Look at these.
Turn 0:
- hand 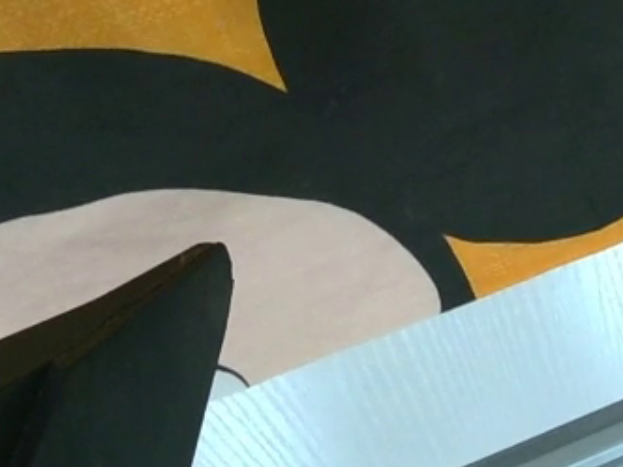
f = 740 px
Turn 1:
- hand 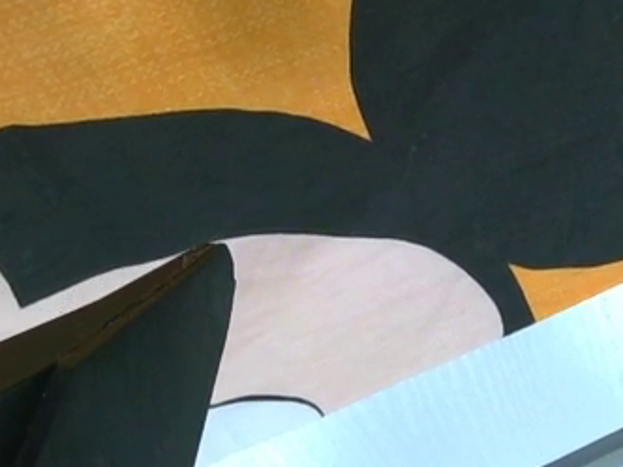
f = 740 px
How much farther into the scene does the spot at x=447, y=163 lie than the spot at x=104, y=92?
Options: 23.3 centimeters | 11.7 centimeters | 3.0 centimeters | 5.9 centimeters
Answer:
3.0 centimeters
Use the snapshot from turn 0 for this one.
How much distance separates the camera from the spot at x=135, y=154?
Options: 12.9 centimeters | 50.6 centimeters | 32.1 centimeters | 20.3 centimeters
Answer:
20.3 centimeters
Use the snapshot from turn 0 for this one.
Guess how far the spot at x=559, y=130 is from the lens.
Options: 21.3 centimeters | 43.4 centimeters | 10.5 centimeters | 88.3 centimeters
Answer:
21.3 centimeters
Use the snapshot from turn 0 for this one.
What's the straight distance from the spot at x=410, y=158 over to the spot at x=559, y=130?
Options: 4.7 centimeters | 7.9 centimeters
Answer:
4.7 centimeters
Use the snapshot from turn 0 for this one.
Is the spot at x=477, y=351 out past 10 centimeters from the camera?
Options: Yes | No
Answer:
Yes
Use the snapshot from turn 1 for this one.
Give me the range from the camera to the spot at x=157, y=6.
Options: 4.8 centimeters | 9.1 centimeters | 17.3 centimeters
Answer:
17.3 centimeters
